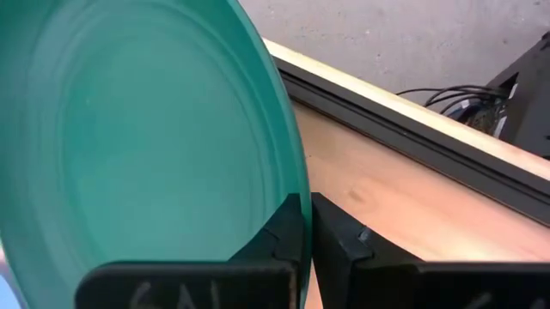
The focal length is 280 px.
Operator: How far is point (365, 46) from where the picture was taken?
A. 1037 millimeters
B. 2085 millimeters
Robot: A. 1037 millimeters
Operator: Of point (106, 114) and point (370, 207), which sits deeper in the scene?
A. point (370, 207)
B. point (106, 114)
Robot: A. point (370, 207)
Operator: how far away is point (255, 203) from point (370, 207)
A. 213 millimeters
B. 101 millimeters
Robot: B. 101 millimeters
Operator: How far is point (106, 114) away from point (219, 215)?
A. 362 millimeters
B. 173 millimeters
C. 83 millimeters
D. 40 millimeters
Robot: C. 83 millimeters
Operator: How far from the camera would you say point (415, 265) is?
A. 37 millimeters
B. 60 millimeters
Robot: A. 37 millimeters
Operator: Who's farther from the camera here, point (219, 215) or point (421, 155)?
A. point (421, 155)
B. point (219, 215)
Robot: A. point (421, 155)
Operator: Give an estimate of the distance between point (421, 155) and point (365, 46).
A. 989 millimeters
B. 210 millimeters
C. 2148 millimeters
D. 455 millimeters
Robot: A. 989 millimeters
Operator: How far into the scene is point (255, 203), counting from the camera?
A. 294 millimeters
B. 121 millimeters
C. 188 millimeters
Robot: B. 121 millimeters
